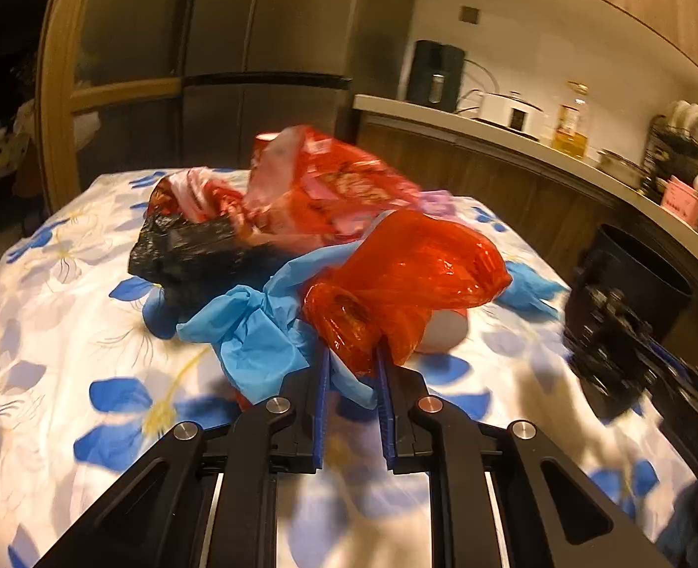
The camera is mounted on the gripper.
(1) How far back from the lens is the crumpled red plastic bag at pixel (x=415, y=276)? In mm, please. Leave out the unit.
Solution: 112
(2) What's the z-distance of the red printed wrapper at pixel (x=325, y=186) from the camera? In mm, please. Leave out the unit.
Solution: 222
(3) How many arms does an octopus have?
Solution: An octopus has eight arms.
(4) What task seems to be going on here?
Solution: Clearing rubbish off the table
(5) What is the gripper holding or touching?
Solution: A crumpled orange-red plastic bag
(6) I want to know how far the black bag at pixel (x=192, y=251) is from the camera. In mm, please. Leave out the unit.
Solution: 145
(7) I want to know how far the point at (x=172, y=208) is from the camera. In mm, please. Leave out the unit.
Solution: 229
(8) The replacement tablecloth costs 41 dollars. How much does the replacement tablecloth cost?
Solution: The replacement tablecloth costs 41 dollars.
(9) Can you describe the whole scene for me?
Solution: A two-jawed gripper reaches over a table covered with a white cloth printed with blue flowers, where crumpled plastic in several colours is piled up. A dark bin-like container is on the right. Behind the table is a kitchen counter with a kettle, a white cooker and a bottle of yellow liquid.
